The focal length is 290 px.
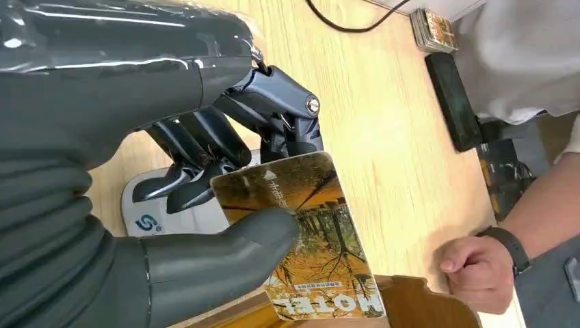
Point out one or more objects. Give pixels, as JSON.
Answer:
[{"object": "card", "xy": [308, 233]}]

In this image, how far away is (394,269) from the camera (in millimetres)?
333

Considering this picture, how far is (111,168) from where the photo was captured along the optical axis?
0.194 meters

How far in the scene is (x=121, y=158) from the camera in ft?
0.652
